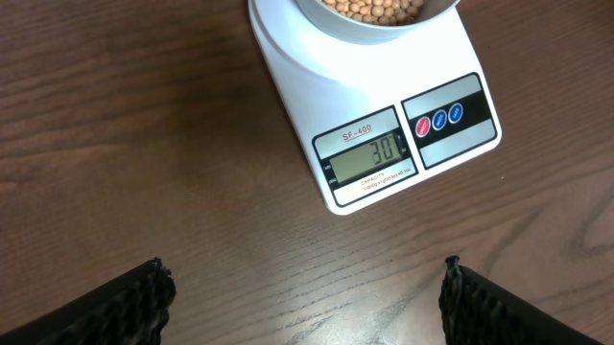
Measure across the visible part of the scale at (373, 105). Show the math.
Physical span ~ 15.2 cm
Edge pixels: (287, 112), (468, 36)
Span in the image = sqrt((468 - 287)**2 + (112 - 36)**2) = 196 px
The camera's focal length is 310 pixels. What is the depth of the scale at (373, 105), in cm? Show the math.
Depth = focal length * physical span / span in the image = 310 * 15.2 / 196 = 24.0 cm
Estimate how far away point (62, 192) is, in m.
0.221
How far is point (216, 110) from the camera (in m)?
0.237
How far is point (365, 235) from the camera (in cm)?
24.3
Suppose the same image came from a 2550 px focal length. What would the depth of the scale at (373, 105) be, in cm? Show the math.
Depth = focal length * physical span / span in the image = 2550 * 15.2 / 196 = 197.8 cm
